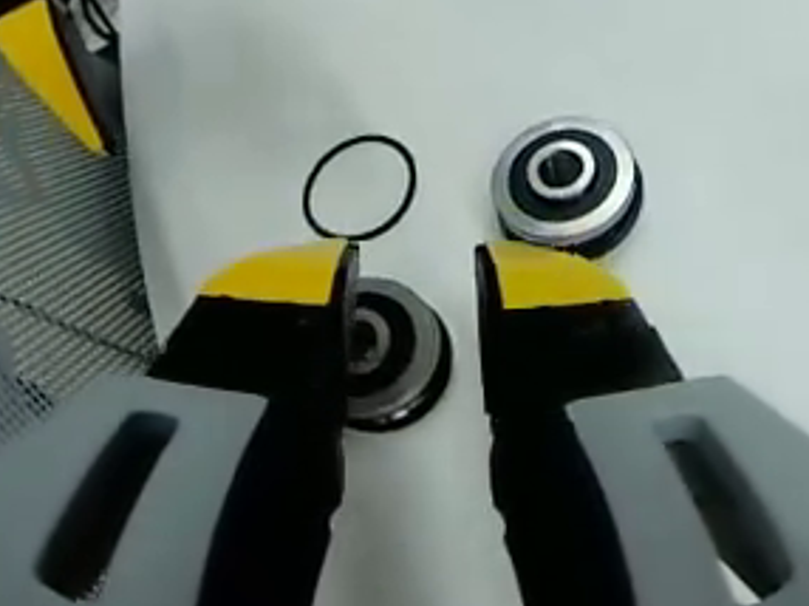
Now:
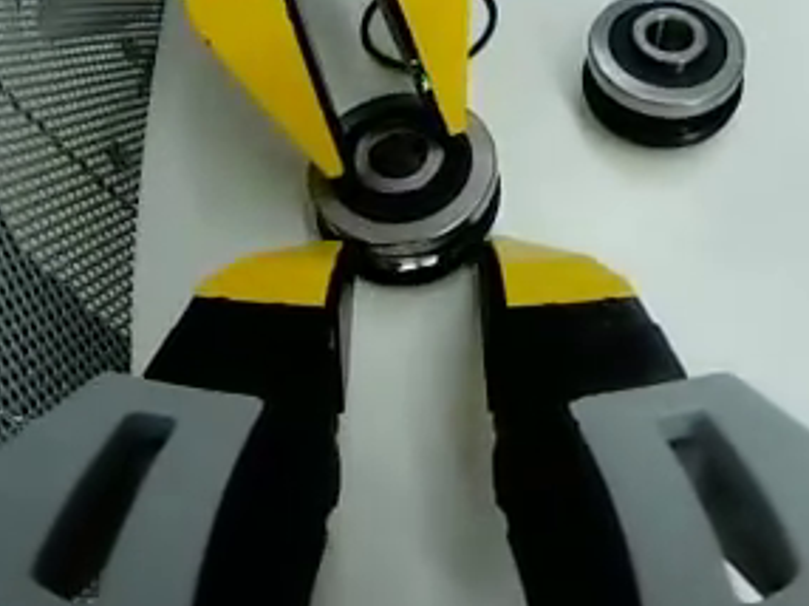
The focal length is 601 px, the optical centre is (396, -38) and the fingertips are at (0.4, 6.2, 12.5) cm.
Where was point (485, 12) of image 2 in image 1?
[405, 173]
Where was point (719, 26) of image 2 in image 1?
[608, 145]
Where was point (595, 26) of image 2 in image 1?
[495, 175]
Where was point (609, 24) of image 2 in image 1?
[507, 171]
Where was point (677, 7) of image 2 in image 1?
[563, 137]
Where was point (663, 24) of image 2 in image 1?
[552, 160]
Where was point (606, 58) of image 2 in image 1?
[511, 207]
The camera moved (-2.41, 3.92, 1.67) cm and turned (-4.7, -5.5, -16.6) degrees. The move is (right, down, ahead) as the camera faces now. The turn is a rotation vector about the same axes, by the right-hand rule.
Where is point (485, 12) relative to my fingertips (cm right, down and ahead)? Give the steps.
In image 1: (405, 173)
Lens distortion: small
Without the rotation = (405, 173) rotated by (4.7, 5.5, 16.6) degrees = (409, 122)
Parallax in y = 122 - 12 = 110 px
Pixels from centre = 122 - (-38) = 160 px
Depth = (focal length * move down - pixels from centre * move ahead) / parallax = (601 * 3.92 - 160 * 1.67) / 110 = (2355.92 - 267.2) / 110 = 2088.72 / 110 = 19.0 cm
Right of the camera = (x - centre x) * depth / focal length = (485 - 396) * 19.0 / 601 = 2.8 cm
Down from the camera = (y - centre y) * depth / focal length = (12 - (-38)) * 19.0 / 601 = 1.6 cm
From the fingertips = (right, down, depth) - fingertips = (2.8, 1.6, 19.0) - (0.4, 6.2, 12.5) = (2.4, -4.6, 6.5) cm
Is that point where the fingertips would close? no
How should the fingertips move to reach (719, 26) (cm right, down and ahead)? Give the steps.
In image 1: (608, 145)
Lens distortion: too large to triangulate
Depth ~ 13.8 cm
Right of the camera ~ 8.3 cm
Down from the camera ~ 1.7 cm
From the fingertips = (right, down, depth) - fingertips = (8.3, 1.7, 13.8) - (0.4, 6.2, 12.5) = (7.9, -4.5, 1.3) cm
Is that point where the fingertips would close? no
